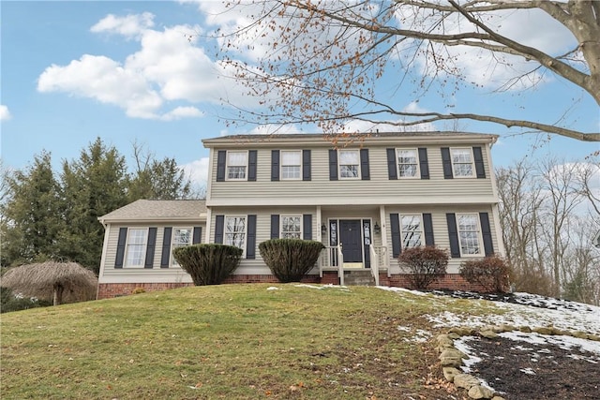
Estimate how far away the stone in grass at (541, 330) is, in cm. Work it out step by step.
Edge pixels: (532, 329), (551, 331)
Actual size ~ 36.3 cm
Size in the image = sqrt((551 - 532)**2 + (331 - 329)**2) = 19 px
Focal length ~ 390 px
Depth = focal length * actual size / size in the image = 390 * 36.3 / 19 = 745.1 cm
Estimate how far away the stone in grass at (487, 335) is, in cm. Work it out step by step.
Edge pixels: (479, 334), (497, 334)
Actual size ~ 30.8 cm
Size in the image = 497 - 479 = 18 px
Depth = focal length * actual size / size in the image = 390 * 30.8 / 18 = 667.3 cm
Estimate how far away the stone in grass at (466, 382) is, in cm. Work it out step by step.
Edge pixels: (453, 377), (479, 384)
Actual size ~ 31.8 cm
Size in the image = sqrt((479 - 453)**2 + (384 - 377)**2) = 27 px
Depth = focal length * actual size / size in the image = 390 * 31.8 / 27 = 459.3 cm
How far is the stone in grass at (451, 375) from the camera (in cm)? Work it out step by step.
Edge pixels: (442, 372), (460, 372)
Actual size ~ 23.1 cm
Size in the image = 460 - 442 = 18 px
Depth = focal length * actual size / size in the image = 390 * 23.1 / 18 = 500.5 cm
